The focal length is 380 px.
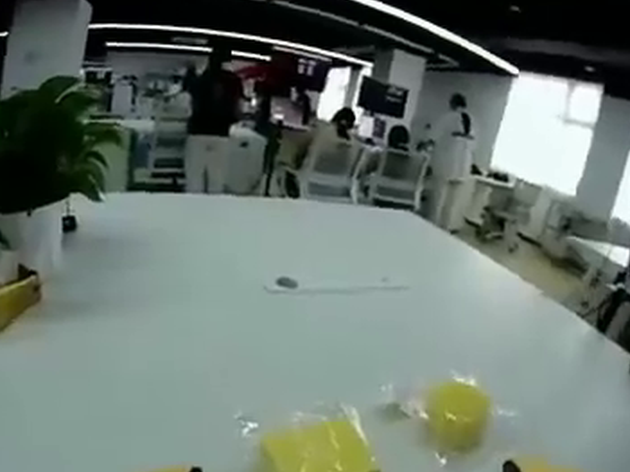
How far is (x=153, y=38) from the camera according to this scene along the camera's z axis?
207.71 inches

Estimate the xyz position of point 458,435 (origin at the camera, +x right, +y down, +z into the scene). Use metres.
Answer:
(0.154, 0.213, 0.349)

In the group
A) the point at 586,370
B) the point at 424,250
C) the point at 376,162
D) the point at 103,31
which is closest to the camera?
the point at 586,370

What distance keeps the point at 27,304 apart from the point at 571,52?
5.16 m

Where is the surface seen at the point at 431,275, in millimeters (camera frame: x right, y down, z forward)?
(267, 87, 842)

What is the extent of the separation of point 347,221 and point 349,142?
187.6 centimetres

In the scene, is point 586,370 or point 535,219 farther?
point 535,219

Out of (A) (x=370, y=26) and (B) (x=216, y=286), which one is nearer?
(B) (x=216, y=286)

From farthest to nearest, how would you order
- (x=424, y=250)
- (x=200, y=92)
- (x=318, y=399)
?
1. (x=200, y=92)
2. (x=424, y=250)
3. (x=318, y=399)

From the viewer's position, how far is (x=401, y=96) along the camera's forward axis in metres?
3.83

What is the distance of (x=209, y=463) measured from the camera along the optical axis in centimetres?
29.1

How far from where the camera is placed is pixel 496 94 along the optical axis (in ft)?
17.84

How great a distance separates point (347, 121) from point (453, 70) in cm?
446.2

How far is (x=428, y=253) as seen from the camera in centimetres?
99.5

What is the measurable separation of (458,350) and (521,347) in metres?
0.15

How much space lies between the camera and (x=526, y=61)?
4.68 metres

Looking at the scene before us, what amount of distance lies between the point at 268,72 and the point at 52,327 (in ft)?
11.24

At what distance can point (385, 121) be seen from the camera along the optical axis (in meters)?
3.95

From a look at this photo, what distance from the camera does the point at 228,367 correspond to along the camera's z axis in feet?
1.41

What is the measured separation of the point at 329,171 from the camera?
291.5cm

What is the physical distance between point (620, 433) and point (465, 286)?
492mm

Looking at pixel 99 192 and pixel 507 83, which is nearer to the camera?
pixel 99 192

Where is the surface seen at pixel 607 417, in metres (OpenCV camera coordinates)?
(0.460, 0.271, 0.416)
